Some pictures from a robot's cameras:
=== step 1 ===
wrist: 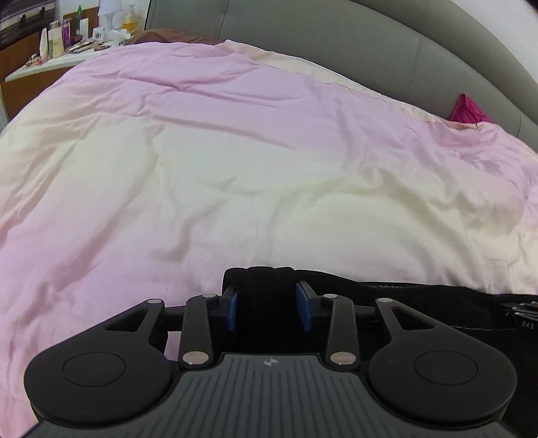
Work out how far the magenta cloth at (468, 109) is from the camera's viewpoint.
22.1 inches
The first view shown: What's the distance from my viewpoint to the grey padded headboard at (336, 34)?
24.5 inches
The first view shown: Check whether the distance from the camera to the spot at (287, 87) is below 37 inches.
yes
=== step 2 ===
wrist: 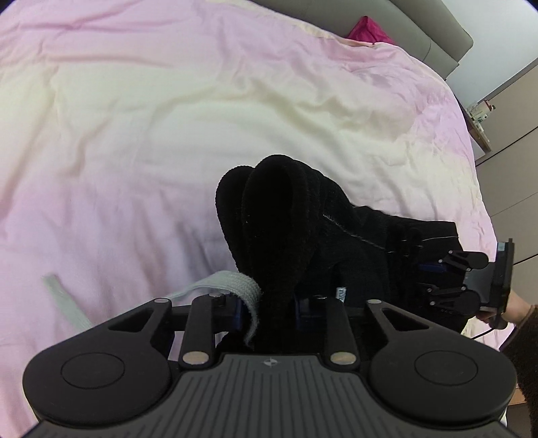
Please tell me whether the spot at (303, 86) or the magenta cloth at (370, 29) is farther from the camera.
the magenta cloth at (370, 29)
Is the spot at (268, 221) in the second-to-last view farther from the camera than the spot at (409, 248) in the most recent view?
no
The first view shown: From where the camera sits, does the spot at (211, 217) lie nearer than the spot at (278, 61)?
yes
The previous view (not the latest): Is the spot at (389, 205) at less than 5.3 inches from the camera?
no
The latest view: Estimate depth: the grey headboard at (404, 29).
25.9 inches
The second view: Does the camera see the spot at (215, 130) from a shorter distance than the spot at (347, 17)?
yes
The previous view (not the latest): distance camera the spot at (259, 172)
10.9 inches
